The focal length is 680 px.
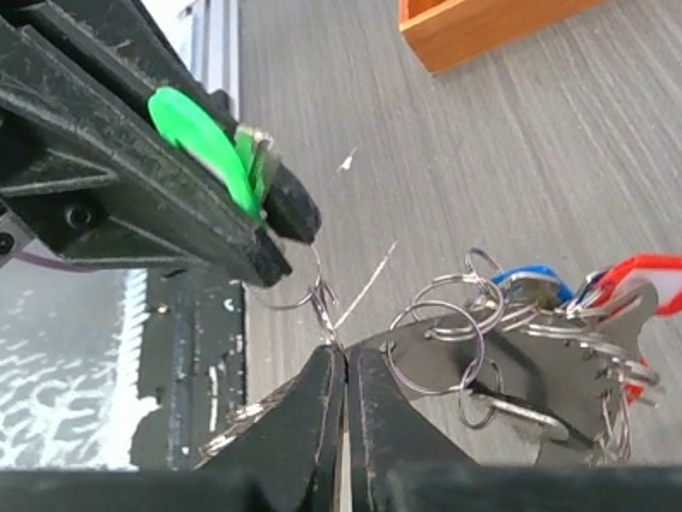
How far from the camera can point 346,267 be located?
455 mm

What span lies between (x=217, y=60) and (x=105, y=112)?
2.020 ft

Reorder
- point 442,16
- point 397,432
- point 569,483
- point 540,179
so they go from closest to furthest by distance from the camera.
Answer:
point 569,483 → point 397,432 → point 540,179 → point 442,16

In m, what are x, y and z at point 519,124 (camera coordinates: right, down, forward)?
(0.113, -0.083, 0.428)

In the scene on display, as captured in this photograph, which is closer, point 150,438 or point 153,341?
point 150,438

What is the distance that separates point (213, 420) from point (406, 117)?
0.832 ft

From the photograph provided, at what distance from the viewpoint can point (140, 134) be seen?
0.125 m

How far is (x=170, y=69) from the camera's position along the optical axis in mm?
130

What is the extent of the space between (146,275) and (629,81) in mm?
404

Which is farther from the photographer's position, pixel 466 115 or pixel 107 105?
pixel 466 115

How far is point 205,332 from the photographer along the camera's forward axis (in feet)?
1.656

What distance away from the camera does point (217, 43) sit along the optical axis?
730 millimetres

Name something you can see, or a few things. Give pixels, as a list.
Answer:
- keyring (444, 335)

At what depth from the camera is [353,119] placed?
531 millimetres

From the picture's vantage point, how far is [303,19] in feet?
2.136

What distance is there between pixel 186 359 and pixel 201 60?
366 mm

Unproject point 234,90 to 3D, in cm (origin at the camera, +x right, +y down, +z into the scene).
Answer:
(-10.2, -16.0, 65.9)

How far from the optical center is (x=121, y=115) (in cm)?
12.6
